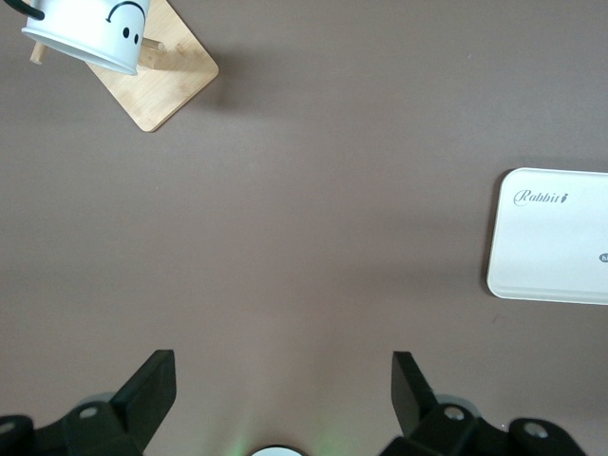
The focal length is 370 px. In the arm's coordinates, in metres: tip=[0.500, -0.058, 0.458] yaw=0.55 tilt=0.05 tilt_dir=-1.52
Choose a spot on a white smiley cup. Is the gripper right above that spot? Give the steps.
White smiley cup: at (100, 32)
Going straight down, the gripper lands at: (308, 231)
Gap right in the image ≈ -0.169 m
Gap up in the image ≈ 0.215 m
Image right, in the arm's axes = (cos(yaw), sin(yaw)) = (cos(0.55), sin(0.55)) = (0.853, 0.523)
Image up, in the arm's axes = (-sin(yaw), cos(yaw)) = (-0.523, 0.853)
Move = gap right · image right + gap up · image up = -0.169 · (0.853, 0.523) + 0.215 · (-0.523, 0.853) = (-0.257, 0.095) m
Goal = tip + move = (0.500, -0.058) + (-0.257, 0.095) = (0.243, 0.037) m
Length of the move = √((-0.257)² + 0.095²) = 0.274 m
Lined up (within 0.02 m)? 0.274 ≥ 0.02, so no
